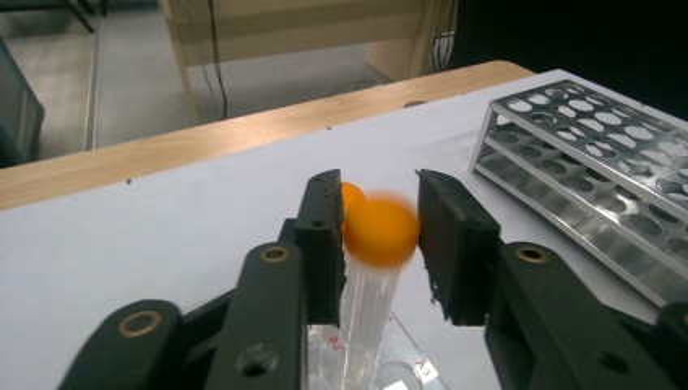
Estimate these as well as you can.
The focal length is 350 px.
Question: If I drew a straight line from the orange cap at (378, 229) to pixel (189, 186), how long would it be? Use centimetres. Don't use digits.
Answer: twenty-six centimetres

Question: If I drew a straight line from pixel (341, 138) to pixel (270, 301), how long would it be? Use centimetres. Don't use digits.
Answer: thirty-two centimetres

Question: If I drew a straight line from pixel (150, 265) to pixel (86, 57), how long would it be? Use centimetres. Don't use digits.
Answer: two hundred seventy-two centimetres

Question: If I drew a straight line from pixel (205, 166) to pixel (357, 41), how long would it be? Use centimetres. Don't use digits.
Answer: one hundred forty-one centimetres

